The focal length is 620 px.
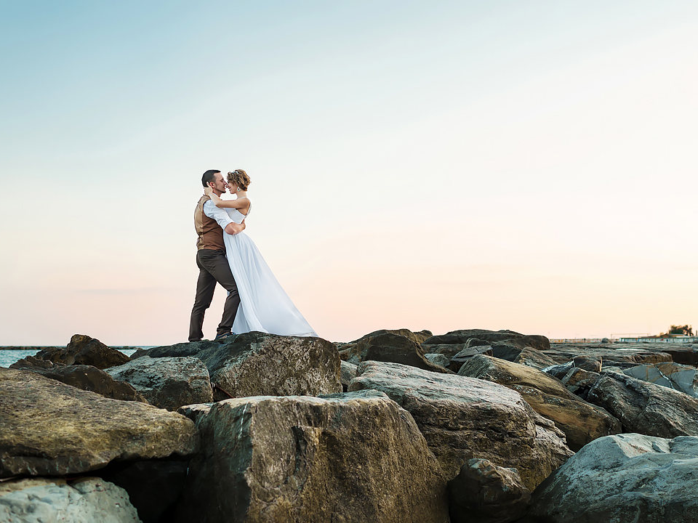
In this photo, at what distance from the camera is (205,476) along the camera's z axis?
354cm

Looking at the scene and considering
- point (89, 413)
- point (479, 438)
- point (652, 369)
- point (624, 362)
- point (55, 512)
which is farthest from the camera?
point (624, 362)

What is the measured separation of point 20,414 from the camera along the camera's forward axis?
10.6 ft

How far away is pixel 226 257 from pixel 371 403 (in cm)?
364

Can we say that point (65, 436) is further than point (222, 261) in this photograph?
No

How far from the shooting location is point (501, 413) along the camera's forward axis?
520 centimetres

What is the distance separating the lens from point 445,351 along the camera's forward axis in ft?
49.3

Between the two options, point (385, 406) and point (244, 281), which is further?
point (244, 281)

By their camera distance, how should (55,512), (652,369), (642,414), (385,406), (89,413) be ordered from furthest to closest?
(652,369) → (642,414) → (385,406) → (89,413) → (55,512)

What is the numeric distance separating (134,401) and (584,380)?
20.1 feet

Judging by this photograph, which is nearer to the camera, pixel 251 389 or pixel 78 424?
pixel 78 424

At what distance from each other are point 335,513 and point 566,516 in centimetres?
178

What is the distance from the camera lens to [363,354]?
9.02 metres

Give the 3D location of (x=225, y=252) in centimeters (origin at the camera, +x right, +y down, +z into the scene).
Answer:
(-144, -10, 729)

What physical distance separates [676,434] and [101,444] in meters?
5.92

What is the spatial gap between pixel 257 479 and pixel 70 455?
3.11ft

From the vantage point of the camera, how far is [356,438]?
3923 mm

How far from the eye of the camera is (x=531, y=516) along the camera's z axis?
15.0 ft

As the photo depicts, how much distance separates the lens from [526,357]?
10.1m

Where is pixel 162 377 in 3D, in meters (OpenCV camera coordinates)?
(-1.50, 0.93, 5.00)

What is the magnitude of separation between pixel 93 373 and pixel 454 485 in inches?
104

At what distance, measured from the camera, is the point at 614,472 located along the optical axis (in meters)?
4.49

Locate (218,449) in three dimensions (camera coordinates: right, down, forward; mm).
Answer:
(-745, 1077, 3549)
